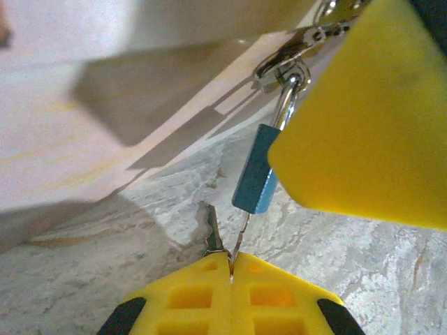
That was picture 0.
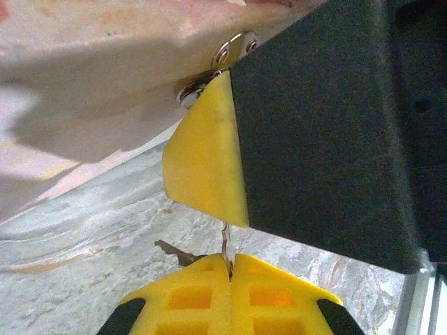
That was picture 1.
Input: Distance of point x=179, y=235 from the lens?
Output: 5.4 inches.
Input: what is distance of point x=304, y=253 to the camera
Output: 7.1 inches.
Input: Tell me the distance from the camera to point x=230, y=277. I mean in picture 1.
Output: 2.9 inches.
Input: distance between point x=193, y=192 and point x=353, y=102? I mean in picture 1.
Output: 2.0 inches.
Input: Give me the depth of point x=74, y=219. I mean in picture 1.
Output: 4.5 inches.
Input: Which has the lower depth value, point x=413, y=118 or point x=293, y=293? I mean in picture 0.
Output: Point x=413, y=118.
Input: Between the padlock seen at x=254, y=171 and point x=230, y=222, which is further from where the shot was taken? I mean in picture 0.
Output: Point x=230, y=222.
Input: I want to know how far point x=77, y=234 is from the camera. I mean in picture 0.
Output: 3.4 inches.
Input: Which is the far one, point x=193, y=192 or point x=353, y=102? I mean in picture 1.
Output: Point x=193, y=192.
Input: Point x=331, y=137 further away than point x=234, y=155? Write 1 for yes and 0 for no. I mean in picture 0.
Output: 0
